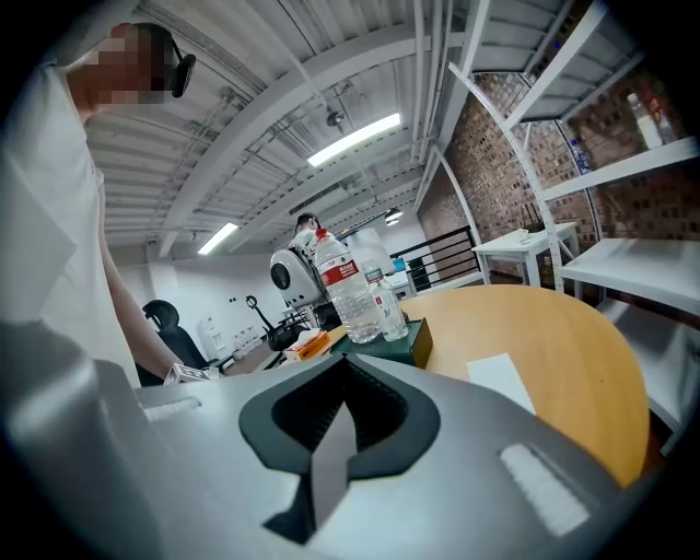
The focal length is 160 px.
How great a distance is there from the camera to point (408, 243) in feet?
13.88

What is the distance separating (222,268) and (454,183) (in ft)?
16.93

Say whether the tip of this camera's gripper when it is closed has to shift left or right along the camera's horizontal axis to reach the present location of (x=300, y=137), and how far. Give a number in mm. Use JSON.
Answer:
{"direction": "left", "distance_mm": 643}

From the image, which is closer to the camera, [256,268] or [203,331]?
[203,331]

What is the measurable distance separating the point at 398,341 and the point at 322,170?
325.0 centimetres

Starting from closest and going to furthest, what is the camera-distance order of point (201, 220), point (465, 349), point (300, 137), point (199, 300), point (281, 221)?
point (465, 349) → point (300, 137) → point (201, 220) → point (199, 300) → point (281, 221)

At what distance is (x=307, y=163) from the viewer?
2.44 meters

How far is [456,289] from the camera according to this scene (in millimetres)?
678

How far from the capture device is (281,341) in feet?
6.38

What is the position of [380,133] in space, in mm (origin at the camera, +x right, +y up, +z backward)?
(526, 2311, -2215)

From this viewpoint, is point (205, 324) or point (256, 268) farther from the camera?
point (256, 268)

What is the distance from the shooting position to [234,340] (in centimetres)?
301.7

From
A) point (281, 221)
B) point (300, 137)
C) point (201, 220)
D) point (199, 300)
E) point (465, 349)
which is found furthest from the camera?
point (281, 221)

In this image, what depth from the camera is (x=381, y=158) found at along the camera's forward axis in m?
2.57

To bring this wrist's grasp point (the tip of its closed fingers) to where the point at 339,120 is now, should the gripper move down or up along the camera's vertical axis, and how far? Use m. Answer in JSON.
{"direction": "up", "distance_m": 1.553}

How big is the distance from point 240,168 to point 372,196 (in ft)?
9.86

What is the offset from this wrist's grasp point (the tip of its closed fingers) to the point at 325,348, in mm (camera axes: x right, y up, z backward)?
(-81, -234, -495)

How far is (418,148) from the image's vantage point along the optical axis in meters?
2.49

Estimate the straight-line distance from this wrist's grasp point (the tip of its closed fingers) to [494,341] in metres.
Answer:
0.39

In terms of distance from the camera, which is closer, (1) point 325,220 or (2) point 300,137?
(2) point 300,137

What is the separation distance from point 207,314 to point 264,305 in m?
1.43

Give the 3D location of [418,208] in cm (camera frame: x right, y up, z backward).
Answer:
(190.2, 178.4, -411.0)

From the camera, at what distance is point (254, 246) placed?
14.262 ft

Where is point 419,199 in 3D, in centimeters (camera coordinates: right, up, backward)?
(192.6, 201.5, -404.2)

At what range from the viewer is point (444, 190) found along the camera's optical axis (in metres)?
2.90

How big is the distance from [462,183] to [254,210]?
3.97 metres

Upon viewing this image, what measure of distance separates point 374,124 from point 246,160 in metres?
1.72
